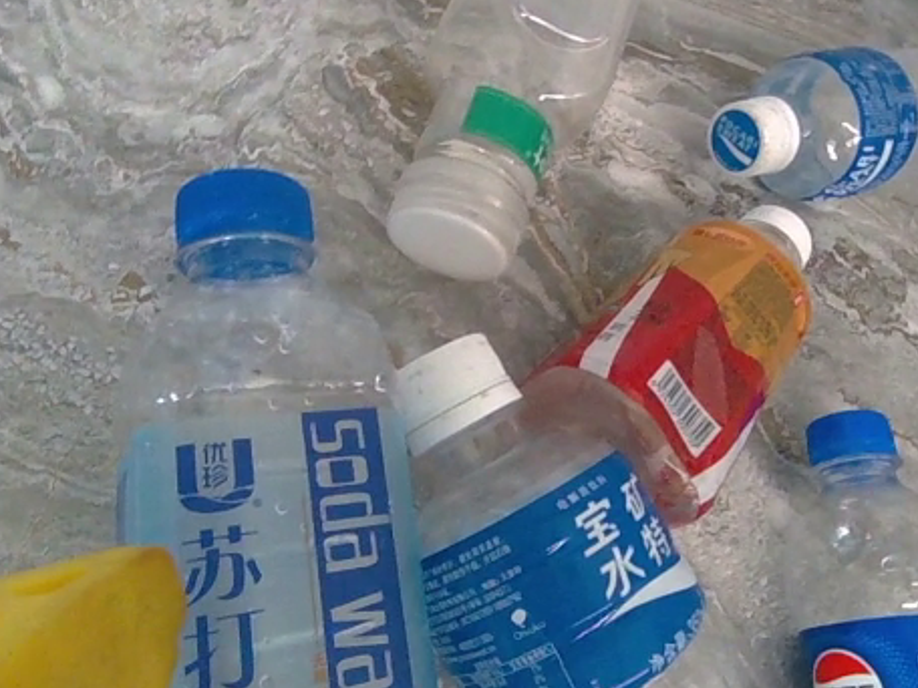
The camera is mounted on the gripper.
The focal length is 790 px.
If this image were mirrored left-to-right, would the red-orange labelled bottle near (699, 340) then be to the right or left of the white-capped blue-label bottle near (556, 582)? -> Left
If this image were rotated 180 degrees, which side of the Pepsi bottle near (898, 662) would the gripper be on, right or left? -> Right
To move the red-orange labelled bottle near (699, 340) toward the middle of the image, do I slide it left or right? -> Left
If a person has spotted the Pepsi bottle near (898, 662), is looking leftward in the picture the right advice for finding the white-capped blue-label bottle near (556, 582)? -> Yes
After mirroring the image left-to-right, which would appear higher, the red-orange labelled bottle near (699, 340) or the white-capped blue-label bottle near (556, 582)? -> The red-orange labelled bottle
